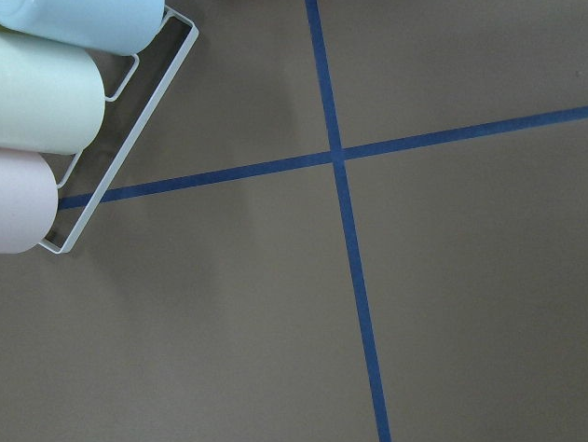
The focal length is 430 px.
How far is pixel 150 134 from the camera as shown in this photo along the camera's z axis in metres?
0.37

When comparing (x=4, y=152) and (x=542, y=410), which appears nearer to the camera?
(x=4, y=152)

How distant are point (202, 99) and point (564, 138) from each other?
0.30 metres

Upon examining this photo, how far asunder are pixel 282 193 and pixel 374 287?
0.360 feet

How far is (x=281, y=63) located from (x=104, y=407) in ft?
1.09

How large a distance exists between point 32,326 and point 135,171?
164 millimetres

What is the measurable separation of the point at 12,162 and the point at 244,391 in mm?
245

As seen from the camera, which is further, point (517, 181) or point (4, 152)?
point (517, 181)

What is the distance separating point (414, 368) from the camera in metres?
0.36

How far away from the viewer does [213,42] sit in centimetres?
36.9

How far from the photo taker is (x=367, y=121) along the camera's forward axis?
1.189ft

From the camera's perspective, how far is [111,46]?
276 millimetres

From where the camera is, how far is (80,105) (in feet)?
0.89

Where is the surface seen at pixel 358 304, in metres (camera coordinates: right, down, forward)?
(0.054, 0.070, 0.362)

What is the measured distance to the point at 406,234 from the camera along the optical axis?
0.36m

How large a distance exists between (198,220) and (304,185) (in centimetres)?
9.5

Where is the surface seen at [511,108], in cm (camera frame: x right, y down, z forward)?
(17.8, -9.2, 35.6)

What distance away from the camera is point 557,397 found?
353 mm

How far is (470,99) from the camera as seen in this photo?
358 millimetres

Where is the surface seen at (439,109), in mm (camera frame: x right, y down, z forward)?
(120, -92, 359)

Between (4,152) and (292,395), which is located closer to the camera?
(4,152)
